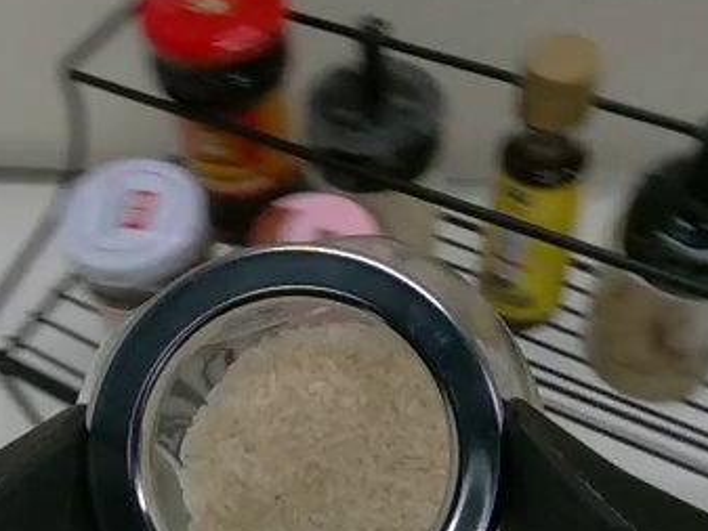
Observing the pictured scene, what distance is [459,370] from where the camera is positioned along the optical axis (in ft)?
0.431

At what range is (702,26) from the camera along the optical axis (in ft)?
1.848

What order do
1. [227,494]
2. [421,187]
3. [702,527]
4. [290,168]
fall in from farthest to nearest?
[290,168], [421,187], [227,494], [702,527]

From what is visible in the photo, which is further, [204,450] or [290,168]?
[290,168]

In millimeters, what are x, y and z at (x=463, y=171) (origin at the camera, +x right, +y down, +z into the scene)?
(88, -76, 686)

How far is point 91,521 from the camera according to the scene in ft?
0.431

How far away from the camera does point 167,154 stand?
696 mm

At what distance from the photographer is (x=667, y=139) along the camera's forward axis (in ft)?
2.112

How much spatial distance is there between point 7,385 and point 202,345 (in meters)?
0.484

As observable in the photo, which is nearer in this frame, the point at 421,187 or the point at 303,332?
the point at 303,332

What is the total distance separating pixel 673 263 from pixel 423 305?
20.2cm

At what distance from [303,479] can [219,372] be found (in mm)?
23

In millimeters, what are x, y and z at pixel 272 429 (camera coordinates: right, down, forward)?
(-13, 27, 135)

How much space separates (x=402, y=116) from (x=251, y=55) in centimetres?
6.9

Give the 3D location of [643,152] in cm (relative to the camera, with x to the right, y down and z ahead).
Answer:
(22.5, -8.7, 65.6)

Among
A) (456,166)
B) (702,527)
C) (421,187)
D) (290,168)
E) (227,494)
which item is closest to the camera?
(702,527)

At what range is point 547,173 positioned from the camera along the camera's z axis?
328 millimetres

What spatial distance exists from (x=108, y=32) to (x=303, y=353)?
52.5 centimetres

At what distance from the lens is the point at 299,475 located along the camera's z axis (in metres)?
0.132

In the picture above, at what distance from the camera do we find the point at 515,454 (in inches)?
5.07

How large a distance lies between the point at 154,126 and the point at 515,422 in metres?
0.588

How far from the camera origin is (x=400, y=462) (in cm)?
13.1

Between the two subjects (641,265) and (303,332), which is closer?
(303,332)
